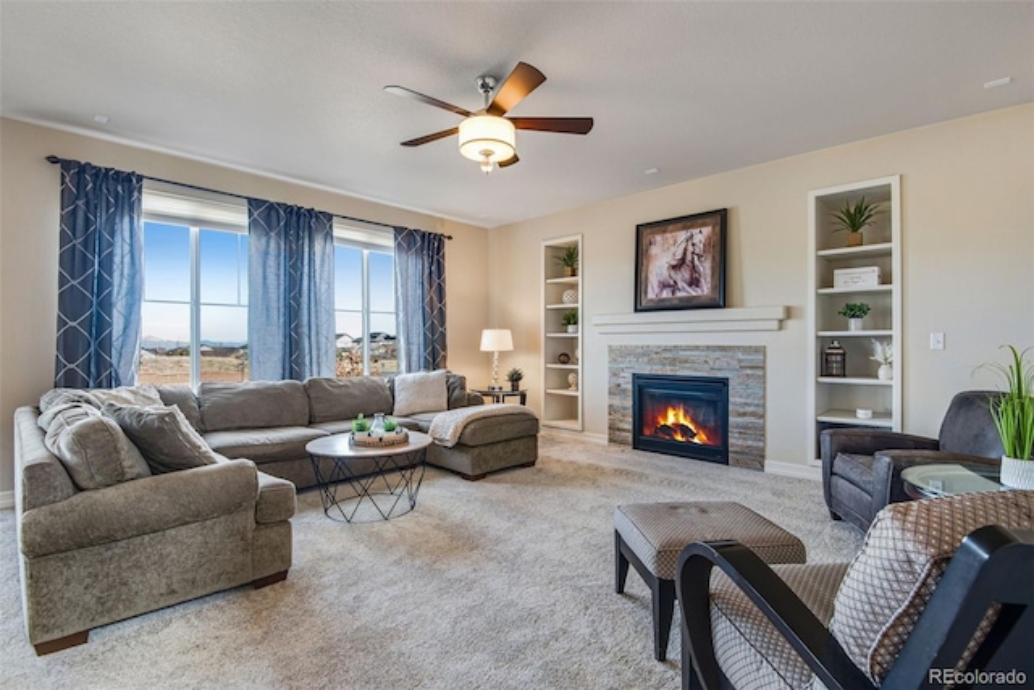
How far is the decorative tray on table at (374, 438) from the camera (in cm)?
329.1
